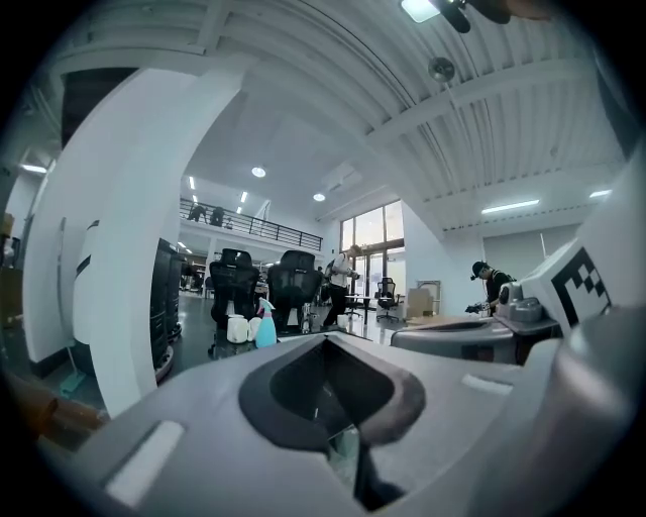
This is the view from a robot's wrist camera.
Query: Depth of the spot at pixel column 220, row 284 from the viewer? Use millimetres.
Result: The z-distance from the camera to the spot at pixel column 220, row 284 is 1324 millimetres.
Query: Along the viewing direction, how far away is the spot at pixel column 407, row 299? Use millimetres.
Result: The camera sees the spot at pixel column 407, row 299 at a depth of 4149 millimetres.
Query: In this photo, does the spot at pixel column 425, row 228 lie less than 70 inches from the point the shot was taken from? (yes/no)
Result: No
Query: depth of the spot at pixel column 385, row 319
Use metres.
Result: The spot at pixel column 385, row 319 lies at roughly 4.153 metres from the camera.
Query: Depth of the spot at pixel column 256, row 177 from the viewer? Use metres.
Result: Relative to the camera, the spot at pixel column 256, row 177 sits at a depth of 5.341 metres.
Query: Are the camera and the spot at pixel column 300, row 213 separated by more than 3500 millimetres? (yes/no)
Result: Yes
